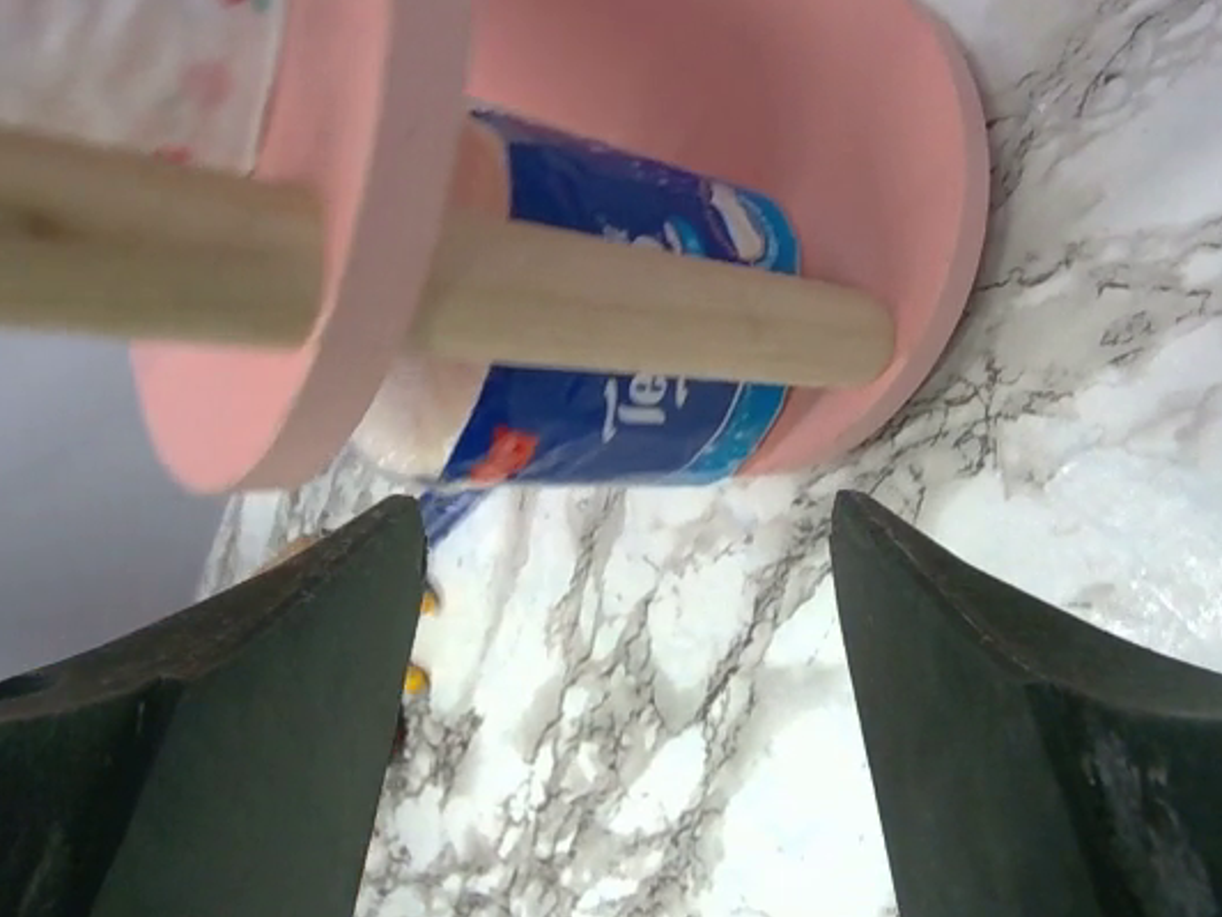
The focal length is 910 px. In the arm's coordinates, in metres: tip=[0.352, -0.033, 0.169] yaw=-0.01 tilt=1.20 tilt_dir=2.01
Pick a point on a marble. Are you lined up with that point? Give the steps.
Marble: pixel (1147, 435)
Spot straight below the gripper: (1064, 506)
Gap right in the picture ≈ 0.024 m
Gap up in the picture ≈ 0.018 m
Picture right, in the arm's axes = (cos(yaw), sin(yaw)) = (cos(-0.01), sin(-0.01)) = (1.000, -0.010)
Picture up, in the arm's axes = (-sin(yaw), cos(yaw)) = (0.010, 1.000)
Move = gap right · picture right + gap up · picture up = 0.024 · (1.000, -0.010) + 0.018 · (0.010, 1.000) = (0.024, 0.018) m
New position = tip + move = (0.352, -0.033) + (0.024, 0.018) = (0.376, -0.015) m
Distance to move = √(0.024² + 0.018²) = 0.030 m
Lined up (within 0.02 m)? 0.030 ≥ 0.02, so no
